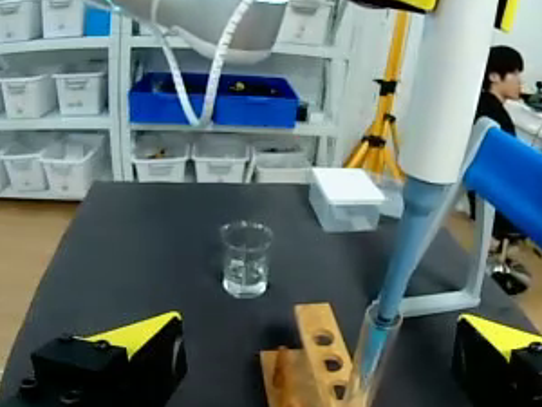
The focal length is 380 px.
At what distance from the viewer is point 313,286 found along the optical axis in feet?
1.711

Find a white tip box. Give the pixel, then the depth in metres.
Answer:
(349,196), 0.634 metres

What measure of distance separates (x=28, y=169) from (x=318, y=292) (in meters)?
1.977

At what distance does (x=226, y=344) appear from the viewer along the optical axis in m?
0.419

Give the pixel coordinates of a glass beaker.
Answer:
(246, 257)

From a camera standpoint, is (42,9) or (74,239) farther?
(42,9)

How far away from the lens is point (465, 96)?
11.7cm

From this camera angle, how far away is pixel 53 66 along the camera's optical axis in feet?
6.546

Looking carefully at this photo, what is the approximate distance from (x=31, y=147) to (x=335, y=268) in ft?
6.884

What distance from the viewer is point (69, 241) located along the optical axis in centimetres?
55.6

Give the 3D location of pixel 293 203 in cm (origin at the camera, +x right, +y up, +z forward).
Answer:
(4.3, 0.0, 73.5)

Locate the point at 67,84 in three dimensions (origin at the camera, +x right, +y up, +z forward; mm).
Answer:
(-1081, 597, 1726)

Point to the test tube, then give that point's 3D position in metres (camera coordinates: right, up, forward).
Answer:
(364, 388), at (0.055, -0.117, 0.216)

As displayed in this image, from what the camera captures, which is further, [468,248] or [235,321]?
[468,248]

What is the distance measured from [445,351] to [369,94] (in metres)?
2.243

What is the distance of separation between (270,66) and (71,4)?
1.268 m

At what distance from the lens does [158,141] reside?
7.160 ft

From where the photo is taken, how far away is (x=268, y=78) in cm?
229.5

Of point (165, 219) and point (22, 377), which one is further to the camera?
point (165, 219)

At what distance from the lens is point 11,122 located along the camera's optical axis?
173.8cm
